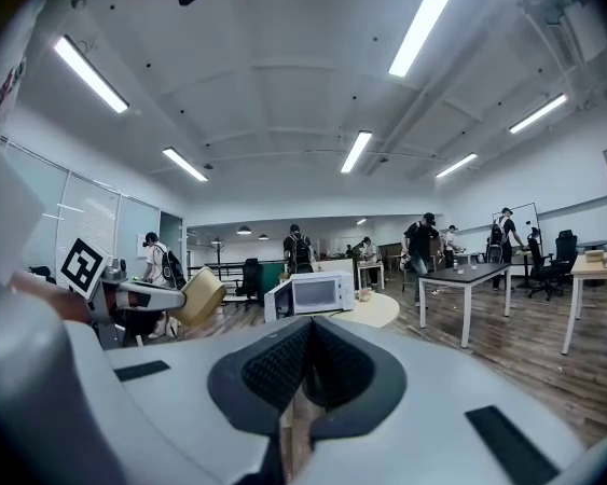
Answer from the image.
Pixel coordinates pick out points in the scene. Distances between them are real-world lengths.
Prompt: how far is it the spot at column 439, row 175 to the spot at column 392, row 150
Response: 1.43 metres

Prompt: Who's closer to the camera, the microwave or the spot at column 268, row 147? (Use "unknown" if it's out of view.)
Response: the microwave

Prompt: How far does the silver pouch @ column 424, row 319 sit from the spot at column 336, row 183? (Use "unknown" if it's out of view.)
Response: unknown

